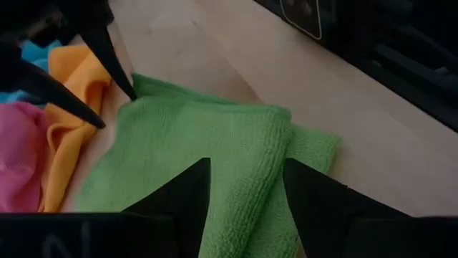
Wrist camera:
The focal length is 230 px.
**As the image shows it, is the plain green towel at pixel (182,126) left or right of the pink towel at pixel (23,119)?**
Right

**hey, quick one: if someone slid the pink towel at pixel (23,119) over to the plain green towel at pixel (182,126), would it be getting closer to the camera or farther from it?**
Closer

